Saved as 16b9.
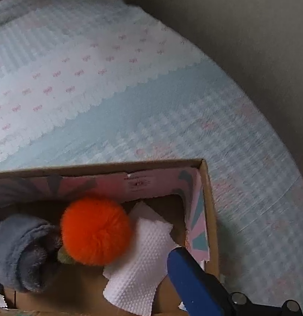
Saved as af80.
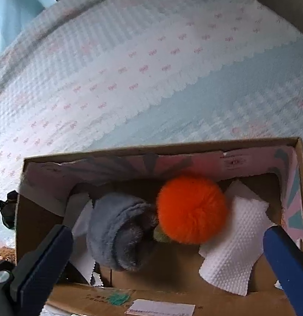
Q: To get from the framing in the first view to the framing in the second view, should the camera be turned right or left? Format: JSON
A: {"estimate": "left"}
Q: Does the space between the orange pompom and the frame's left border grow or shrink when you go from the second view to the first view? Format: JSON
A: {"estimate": "shrink"}
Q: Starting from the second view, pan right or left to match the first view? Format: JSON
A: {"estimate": "right"}
